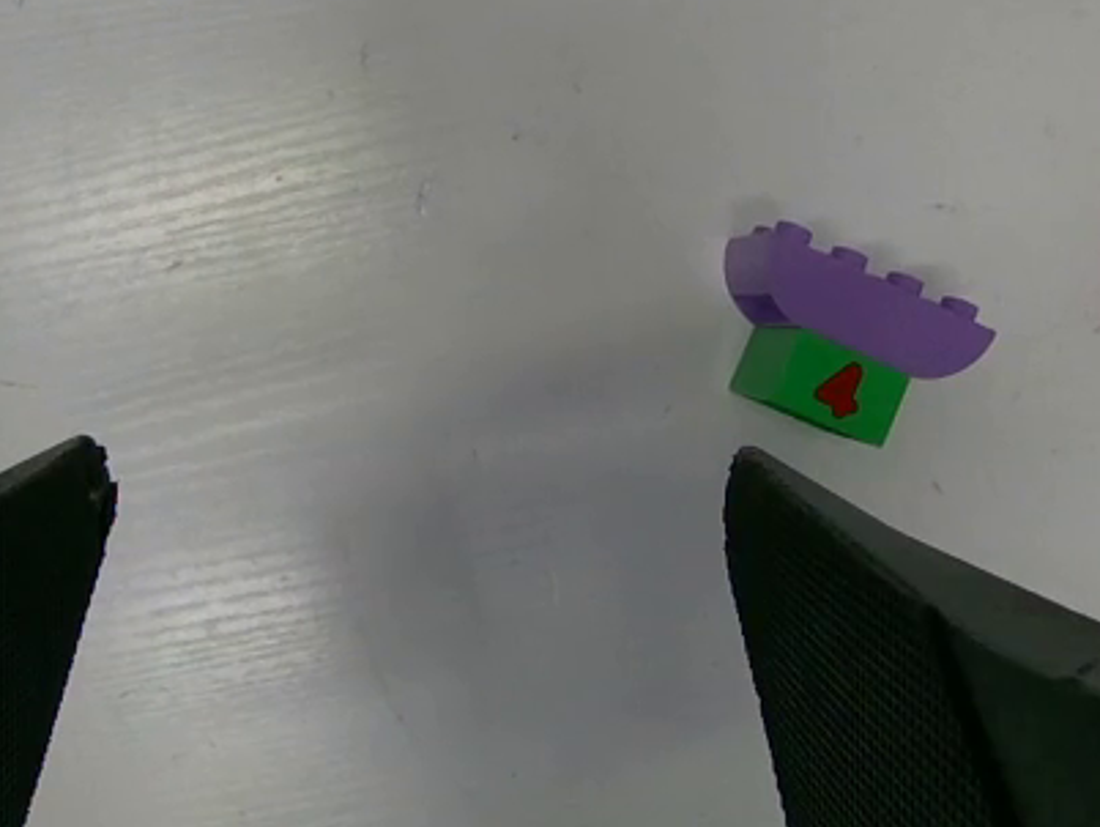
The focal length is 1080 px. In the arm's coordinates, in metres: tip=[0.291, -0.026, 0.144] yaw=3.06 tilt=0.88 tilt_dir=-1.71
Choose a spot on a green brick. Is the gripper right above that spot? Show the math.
Green brick: pixel (789, 368)
Where the gripper would land: (403, 402)
Error right in the image ≈ 0.094 m
Error up in the image ≈ 0.011 m
Image right, in the arm's axes = (cos(yaw), sin(yaw)) = (cos(3.06), sin(3.06)) = (-0.997, 0.082)
Image up, in the arm's axes = (-sin(yaw), cos(yaw)) = (-0.082, -0.997)
Move = error right · image right + error up · image up = 0.094 · (-0.997, 0.082) + 0.011 · (-0.082, -0.997) = (-0.095, -0.003) m
Target = tip + move = (0.291, -0.026) + (-0.095, -0.003) = (0.196, -0.029) m
Distance to move = √((-0.095)² + (-0.003)²) = 0.095 m
Lined up (within 0.02 m)? 0.095 ≥ 0.02, so no
